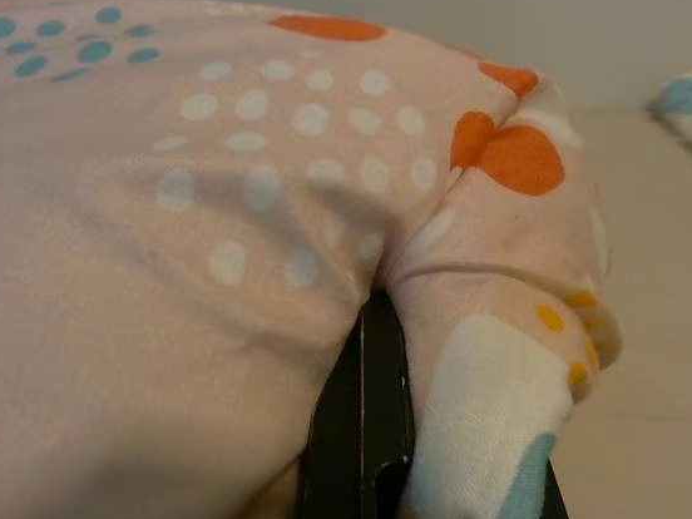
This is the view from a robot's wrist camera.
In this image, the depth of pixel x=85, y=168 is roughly 0.07 m.
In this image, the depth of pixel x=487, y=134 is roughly 0.11 m.
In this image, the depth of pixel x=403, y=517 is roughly 0.06 m.
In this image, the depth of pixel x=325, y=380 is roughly 0.07 m.
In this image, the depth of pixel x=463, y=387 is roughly 0.07 m.
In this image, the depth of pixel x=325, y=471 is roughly 0.06 m.
